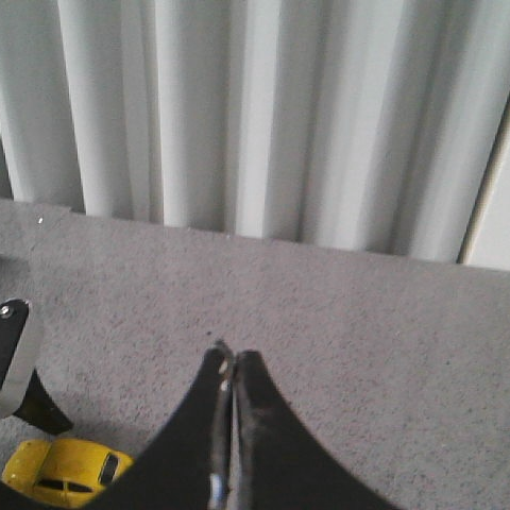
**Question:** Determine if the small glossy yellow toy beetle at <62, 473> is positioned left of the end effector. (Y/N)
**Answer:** Y

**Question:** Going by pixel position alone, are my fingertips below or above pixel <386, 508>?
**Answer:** above

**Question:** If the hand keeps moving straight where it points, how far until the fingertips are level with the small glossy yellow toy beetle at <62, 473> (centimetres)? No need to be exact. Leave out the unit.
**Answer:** 20

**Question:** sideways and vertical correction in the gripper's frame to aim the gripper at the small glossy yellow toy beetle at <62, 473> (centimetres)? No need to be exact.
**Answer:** 12 left; 22 down

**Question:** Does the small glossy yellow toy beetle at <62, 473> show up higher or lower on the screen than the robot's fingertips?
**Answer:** lower

